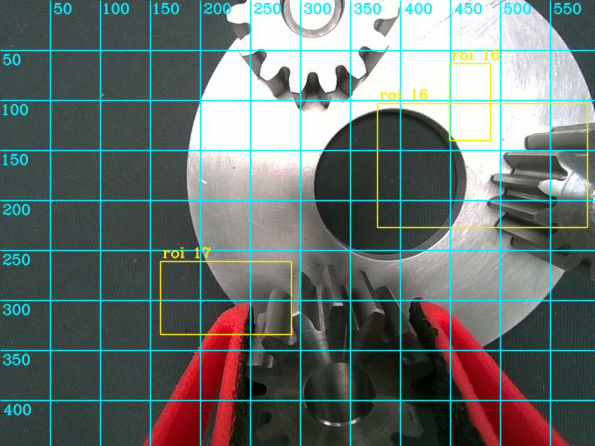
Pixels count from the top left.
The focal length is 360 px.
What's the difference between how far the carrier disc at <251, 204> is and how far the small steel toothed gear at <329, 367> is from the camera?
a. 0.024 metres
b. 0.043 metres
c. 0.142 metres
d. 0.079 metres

b. 0.043 metres

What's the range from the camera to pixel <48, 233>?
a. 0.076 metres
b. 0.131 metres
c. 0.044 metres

b. 0.131 metres

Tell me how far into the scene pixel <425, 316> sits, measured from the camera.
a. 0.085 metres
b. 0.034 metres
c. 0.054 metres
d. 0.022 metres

a. 0.085 metres

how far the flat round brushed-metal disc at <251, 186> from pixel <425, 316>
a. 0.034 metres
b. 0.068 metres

b. 0.068 metres

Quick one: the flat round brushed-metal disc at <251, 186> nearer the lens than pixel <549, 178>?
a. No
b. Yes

a. No

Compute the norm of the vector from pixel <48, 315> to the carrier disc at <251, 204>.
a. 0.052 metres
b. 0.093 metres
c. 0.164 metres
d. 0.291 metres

b. 0.093 metres

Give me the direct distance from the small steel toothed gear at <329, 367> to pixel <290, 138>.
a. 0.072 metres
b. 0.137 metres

a. 0.072 metres

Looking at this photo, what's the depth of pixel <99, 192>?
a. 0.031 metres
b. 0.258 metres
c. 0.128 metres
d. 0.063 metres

c. 0.128 metres

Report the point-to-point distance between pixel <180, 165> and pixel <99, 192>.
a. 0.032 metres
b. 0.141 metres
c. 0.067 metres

a. 0.032 metres

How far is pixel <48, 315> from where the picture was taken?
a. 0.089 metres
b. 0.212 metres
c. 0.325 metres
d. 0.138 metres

d. 0.138 metres

